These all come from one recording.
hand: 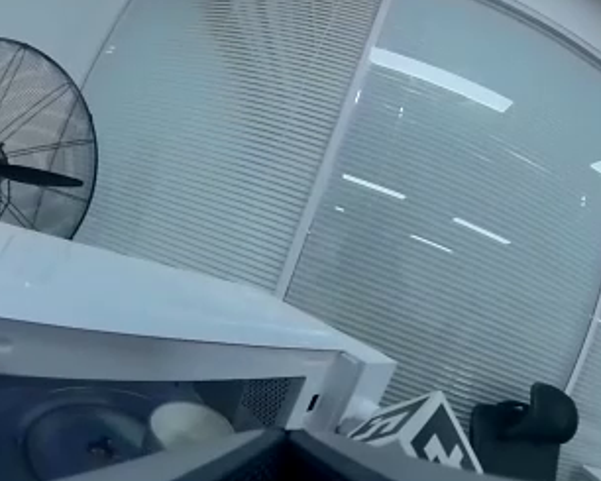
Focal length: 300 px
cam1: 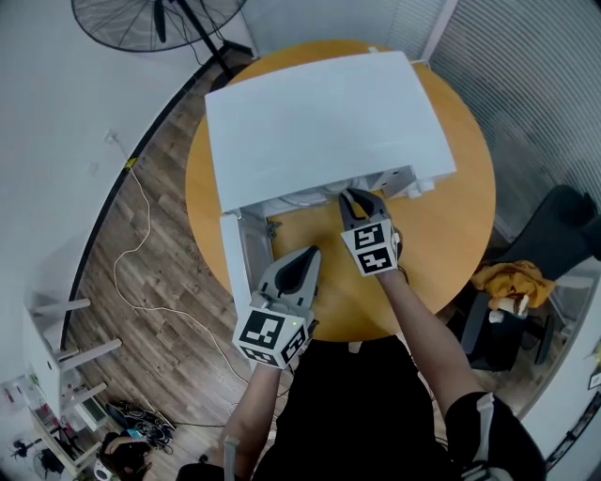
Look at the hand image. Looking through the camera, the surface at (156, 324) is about 6.6 inches away.
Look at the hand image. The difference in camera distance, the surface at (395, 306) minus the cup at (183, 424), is 24.6 inches.
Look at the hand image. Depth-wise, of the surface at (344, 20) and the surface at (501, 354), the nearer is the surface at (501, 354).
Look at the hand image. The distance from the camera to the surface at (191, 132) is 39.0 inches.
